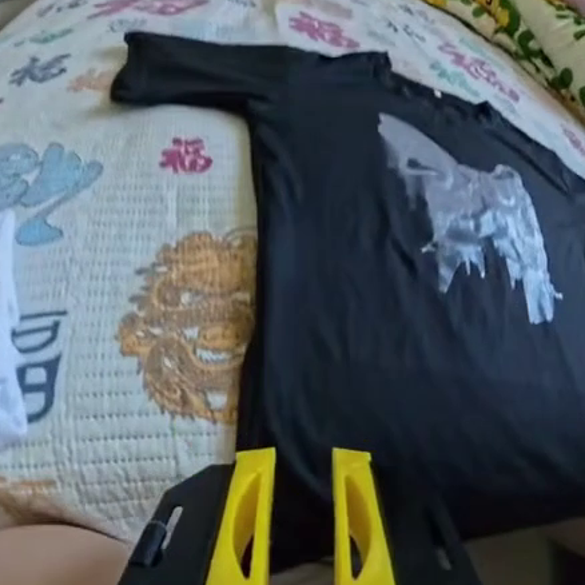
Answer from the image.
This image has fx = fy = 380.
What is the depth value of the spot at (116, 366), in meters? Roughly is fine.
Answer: 0.25 meters
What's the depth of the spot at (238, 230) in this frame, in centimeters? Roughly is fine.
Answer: 35 centimeters
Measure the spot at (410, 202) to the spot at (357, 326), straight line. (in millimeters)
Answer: 202 millimeters
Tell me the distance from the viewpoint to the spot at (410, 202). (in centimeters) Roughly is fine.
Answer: 45 centimeters
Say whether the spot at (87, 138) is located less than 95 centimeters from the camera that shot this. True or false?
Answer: True
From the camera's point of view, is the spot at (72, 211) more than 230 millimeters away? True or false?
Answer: True
